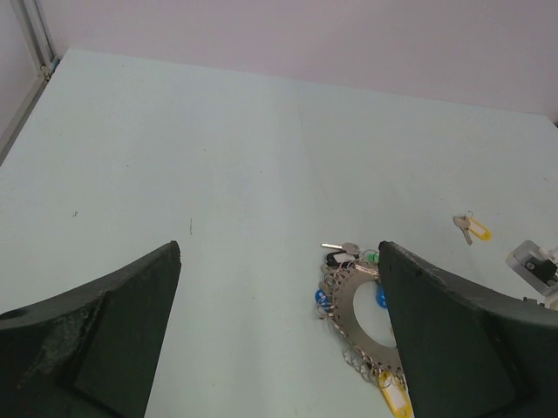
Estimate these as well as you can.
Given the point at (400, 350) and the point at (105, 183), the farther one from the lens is the point at (105, 183).
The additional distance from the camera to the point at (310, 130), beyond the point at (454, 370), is 0.529 m.
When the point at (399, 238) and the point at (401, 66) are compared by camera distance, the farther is the point at (401, 66).
